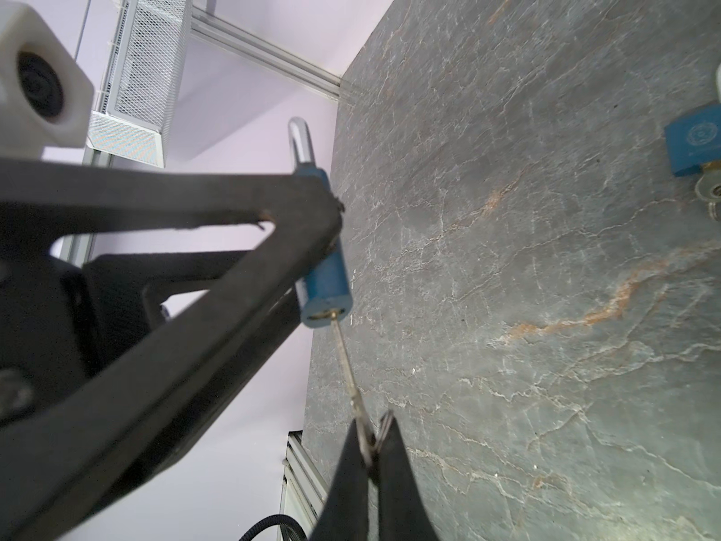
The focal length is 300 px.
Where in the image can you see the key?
(345,361)

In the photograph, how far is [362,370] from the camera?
40.9 centimetres

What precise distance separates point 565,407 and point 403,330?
0.572 ft

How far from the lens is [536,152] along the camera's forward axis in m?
0.218

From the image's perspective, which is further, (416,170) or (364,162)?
(364,162)

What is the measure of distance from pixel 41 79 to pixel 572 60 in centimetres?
28.2

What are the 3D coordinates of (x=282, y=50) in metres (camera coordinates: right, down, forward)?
(-0.164, -0.439, 0.638)

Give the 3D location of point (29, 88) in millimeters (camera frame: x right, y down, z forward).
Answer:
(-104, -54, 98)

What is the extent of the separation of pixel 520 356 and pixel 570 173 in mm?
121

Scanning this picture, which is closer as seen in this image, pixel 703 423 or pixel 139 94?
pixel 703 423

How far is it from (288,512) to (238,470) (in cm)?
11.8

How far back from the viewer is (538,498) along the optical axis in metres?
0.190

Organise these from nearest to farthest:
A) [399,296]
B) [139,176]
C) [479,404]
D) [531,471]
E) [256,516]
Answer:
[139,176] < [531,471] < [479,404] < [399,296] < [256,516]

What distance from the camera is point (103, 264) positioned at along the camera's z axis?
101 mm

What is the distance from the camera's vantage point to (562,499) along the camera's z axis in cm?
17.9

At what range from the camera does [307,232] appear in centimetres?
7.1

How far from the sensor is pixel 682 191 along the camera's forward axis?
0.144 m

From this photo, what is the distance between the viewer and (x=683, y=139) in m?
0.139
